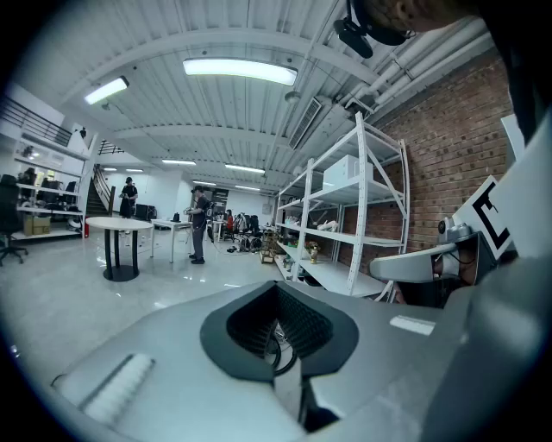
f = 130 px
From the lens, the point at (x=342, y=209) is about 1803 mm away.
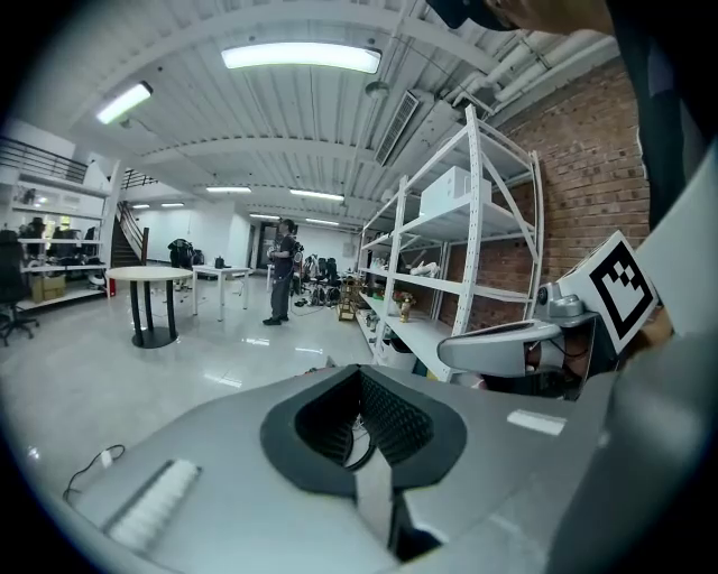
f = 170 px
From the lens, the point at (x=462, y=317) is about 651 mm away.
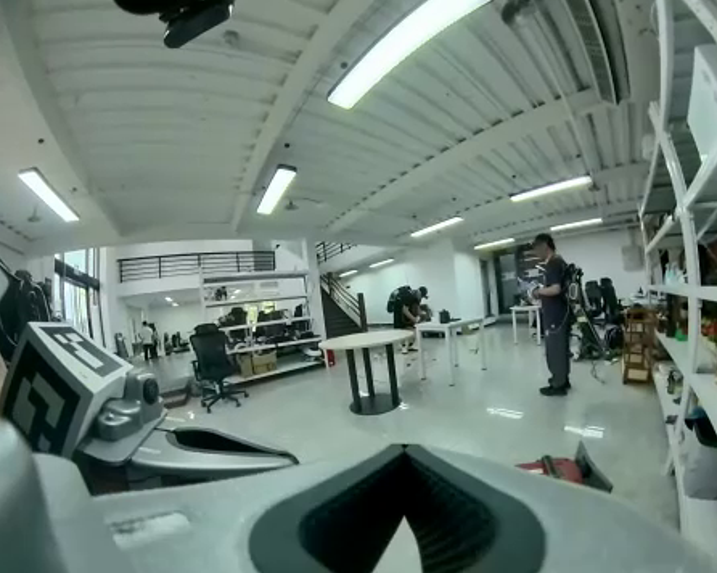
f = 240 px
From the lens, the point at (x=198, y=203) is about 3379 mm away.
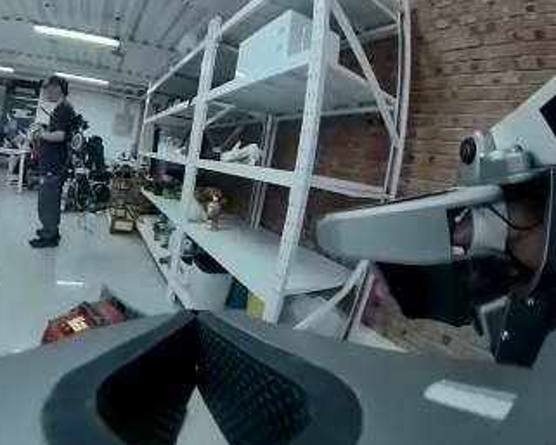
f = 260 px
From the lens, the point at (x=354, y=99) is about 1230 mm away.
